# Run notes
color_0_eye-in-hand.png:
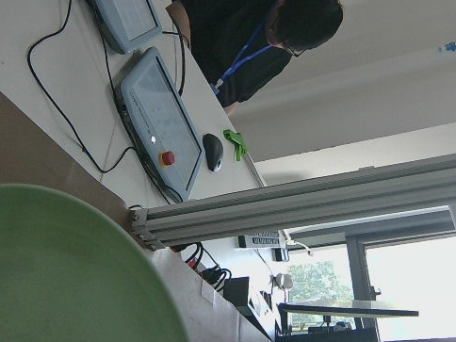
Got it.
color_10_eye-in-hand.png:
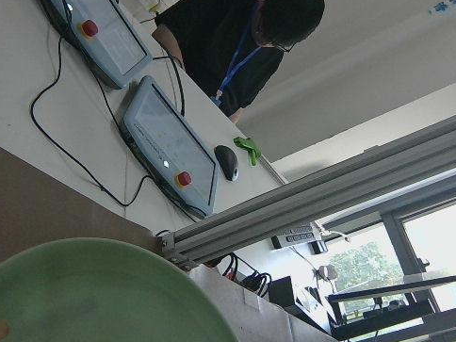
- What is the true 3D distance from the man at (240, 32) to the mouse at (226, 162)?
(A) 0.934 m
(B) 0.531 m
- B
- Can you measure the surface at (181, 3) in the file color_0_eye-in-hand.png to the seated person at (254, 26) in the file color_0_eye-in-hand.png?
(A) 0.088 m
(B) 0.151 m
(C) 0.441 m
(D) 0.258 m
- D
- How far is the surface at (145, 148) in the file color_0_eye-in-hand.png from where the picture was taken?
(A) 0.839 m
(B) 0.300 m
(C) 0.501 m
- A
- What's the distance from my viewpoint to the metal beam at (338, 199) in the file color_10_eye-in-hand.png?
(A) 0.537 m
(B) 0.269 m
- A
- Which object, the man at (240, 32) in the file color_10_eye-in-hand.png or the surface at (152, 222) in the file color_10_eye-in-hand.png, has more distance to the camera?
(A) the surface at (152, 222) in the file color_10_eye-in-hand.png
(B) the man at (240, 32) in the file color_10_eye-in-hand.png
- B
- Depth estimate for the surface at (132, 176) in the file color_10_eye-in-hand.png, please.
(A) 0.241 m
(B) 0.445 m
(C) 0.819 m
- C
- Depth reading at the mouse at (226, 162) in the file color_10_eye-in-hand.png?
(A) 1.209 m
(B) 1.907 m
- A
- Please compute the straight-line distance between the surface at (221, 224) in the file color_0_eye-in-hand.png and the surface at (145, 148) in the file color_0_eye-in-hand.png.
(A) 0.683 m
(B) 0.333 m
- B
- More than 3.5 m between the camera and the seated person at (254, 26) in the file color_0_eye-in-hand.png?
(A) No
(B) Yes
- A
